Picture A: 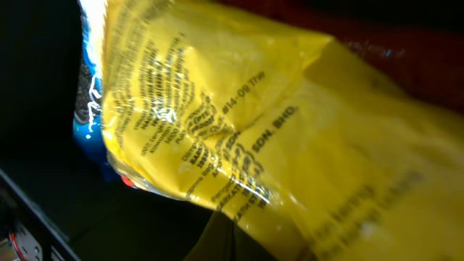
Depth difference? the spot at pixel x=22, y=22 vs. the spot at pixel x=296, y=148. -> Roughly 4.3 cm.
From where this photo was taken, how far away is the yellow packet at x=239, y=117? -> Roughly 7.5 cm.
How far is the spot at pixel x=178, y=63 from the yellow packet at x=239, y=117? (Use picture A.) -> Roughly 3.1 cm.
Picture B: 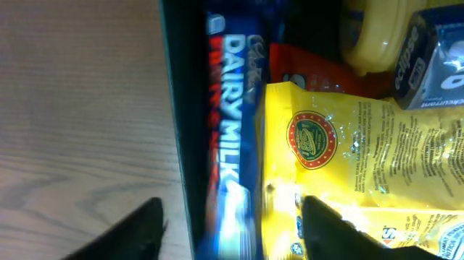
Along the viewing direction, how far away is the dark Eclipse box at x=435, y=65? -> Roughly 8.6 cm.
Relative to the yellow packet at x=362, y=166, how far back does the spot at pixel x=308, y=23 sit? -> Roughly 4.7 cm.
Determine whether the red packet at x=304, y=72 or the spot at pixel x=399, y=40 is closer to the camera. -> The spot at pixel x=399, y=40.
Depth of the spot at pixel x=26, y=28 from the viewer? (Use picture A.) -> Roughly 11.2 cm.
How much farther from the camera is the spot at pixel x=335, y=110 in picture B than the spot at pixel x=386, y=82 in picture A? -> 4.4 cm.
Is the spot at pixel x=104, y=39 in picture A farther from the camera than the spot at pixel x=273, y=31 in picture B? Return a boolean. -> False
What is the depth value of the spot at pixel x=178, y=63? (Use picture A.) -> Roughly 8.5 cm.
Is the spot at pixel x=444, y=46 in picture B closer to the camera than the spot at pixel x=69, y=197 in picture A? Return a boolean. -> True
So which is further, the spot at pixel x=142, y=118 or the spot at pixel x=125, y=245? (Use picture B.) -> The spot at pixel x=142, y=118.
